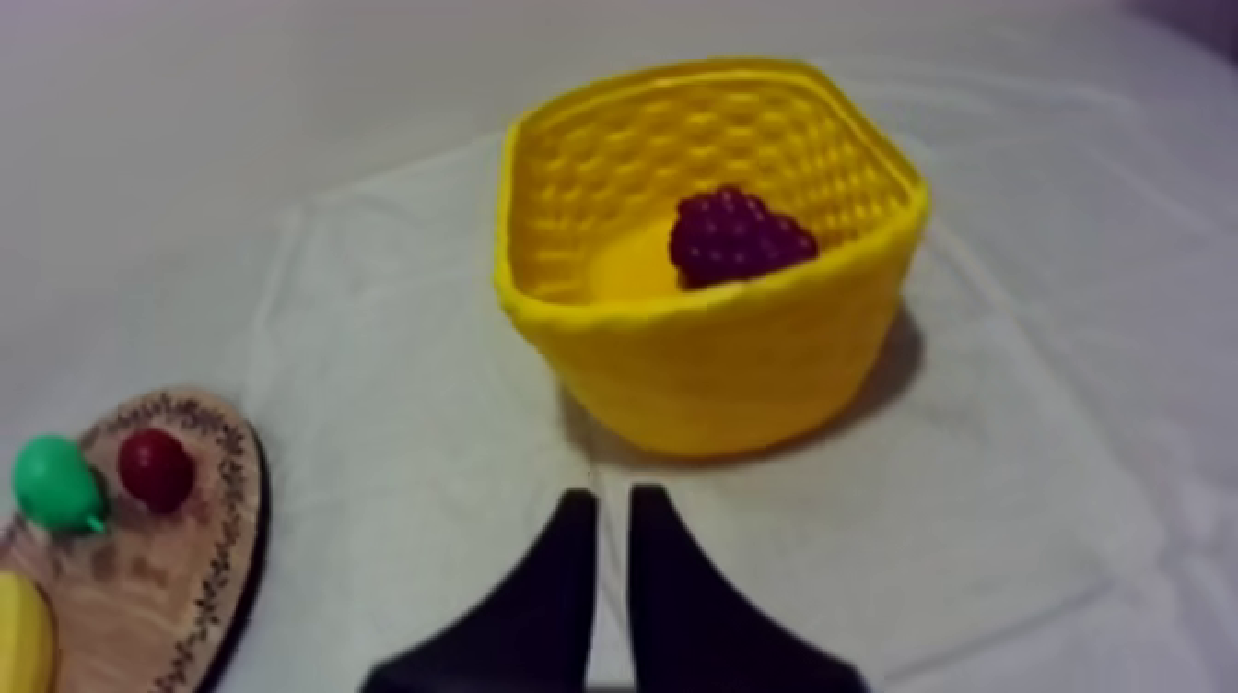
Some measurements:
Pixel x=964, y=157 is zero centimetres above the tabletop.
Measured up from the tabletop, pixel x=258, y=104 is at eleven centimetres.
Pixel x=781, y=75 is nine centimetres above the tabletop.
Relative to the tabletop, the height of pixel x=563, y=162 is seven centimetres.
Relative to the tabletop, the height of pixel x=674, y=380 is seven centimetres.
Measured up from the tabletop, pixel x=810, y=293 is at nine centimetres.
